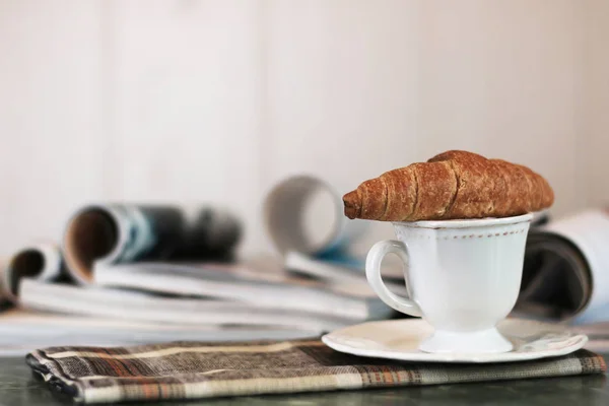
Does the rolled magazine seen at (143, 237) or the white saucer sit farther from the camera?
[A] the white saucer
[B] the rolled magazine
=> [B]
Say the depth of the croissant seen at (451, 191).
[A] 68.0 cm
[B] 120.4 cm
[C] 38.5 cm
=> [A]
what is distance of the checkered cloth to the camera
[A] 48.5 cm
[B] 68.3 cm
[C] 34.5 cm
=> [B]
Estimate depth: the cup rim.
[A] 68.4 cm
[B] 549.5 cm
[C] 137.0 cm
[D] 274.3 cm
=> [A]
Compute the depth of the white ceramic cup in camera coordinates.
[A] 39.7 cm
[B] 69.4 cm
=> [B]
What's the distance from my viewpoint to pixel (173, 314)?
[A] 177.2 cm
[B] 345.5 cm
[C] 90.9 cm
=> [C]
